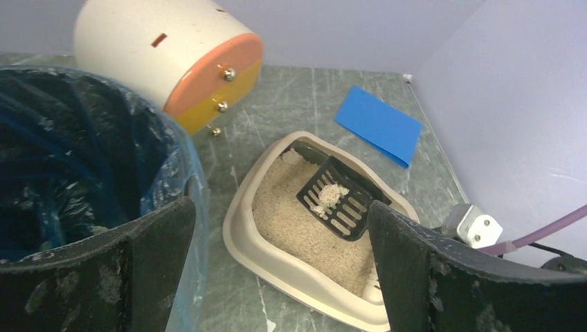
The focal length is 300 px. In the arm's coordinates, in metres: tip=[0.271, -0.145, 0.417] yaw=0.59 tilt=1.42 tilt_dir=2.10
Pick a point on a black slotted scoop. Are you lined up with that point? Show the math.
Black slotted scoop: pixel (343, 218)
Going straight down, the gripper lands at: (198, 296)
Offset right in the picture ≈ 0.188 m
Offset up in the picture ≈ 0.106 m
Picture right, in the arm's axes = (cos(yaw), sin(yaw)) = (cos(0.59), sin(0.59)) = (0.831, 0.556)
Picture up, in the arm's axes = (-sin(yaw), cos(yaw)) = (-0.556, 0.831)
Move = offset right × picture right + offset up × picture up = 0.188 × (0.831, 0.556) + 0.106 × (-0.556, 0.831) = (0.097, 0.193) m
Goal = tip + move = (0.271, -0.145) + (0.097, 0.193) = (0.368, 0.048) m
Distance to move = √(0.097² + 0.193²) = 0.216 m
Lined up (within 0.02 m)? 0.216 ≥ 0.02, so no
